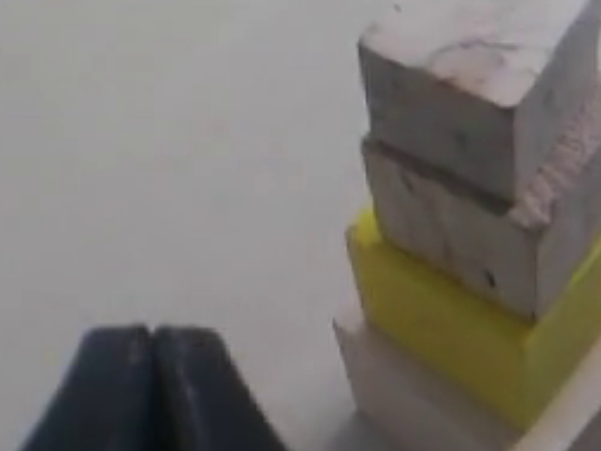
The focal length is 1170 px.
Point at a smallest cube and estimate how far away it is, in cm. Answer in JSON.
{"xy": [478, 62], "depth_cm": 25.1}
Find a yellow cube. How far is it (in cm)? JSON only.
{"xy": [511, 359], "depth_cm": 31.4}
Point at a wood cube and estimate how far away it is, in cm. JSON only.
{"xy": [516, 257], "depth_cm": 28.3}
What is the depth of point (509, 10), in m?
0.257
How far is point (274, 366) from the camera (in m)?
0.468
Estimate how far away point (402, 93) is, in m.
0.266
